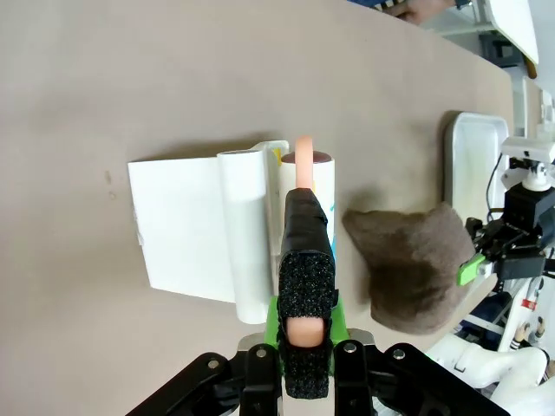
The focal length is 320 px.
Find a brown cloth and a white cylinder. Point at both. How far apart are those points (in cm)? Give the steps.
Brown cloth: pixel (414, 253), depth: about 29.2 cm
White cylinder: pixel (241, 168), depth: about 16.6 cm
Gap in the image plane: about 16.8 cm
Depth gap = 29.2 - 16.6 = 12.6 cm
Straight-line distance = sqrt(gap in the image plane^2 + depth gap^2) = sqrt(16.8^2 + 12.6^2) = 21.0 cm
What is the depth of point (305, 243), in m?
0.109
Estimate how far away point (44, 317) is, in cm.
19.5
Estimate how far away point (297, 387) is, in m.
0.109
